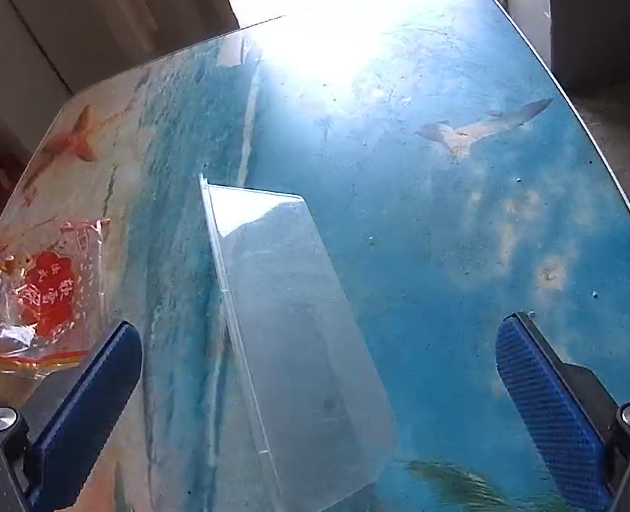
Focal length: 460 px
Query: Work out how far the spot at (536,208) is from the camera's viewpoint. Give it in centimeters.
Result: 25.6 centimeters
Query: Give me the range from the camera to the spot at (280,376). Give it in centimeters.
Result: 24.9 centimeters
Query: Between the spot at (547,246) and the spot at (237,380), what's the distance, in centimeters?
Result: 19.2 centimeters
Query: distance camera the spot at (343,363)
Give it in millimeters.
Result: 243 millimeters
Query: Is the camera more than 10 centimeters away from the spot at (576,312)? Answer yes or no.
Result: yes
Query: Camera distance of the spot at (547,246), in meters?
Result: 0.240 meters
